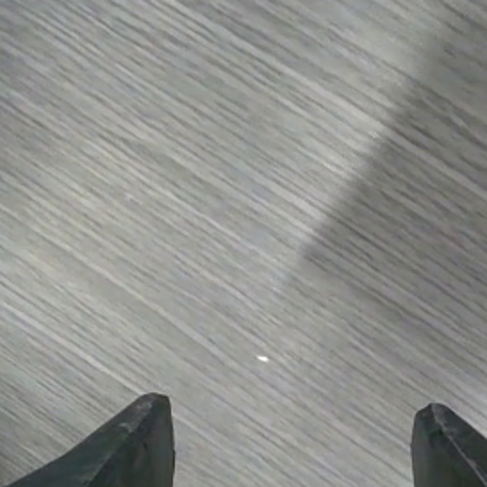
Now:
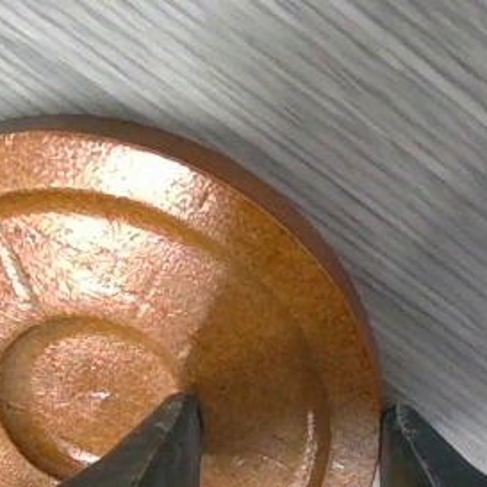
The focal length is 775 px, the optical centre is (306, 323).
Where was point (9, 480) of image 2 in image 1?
hidden
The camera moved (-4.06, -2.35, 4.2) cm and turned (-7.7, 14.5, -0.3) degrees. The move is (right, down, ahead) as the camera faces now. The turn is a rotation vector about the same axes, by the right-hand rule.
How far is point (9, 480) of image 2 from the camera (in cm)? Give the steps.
In image 1: hidden, so can't triangulate
Estimated depth ≈ 15.8 cm
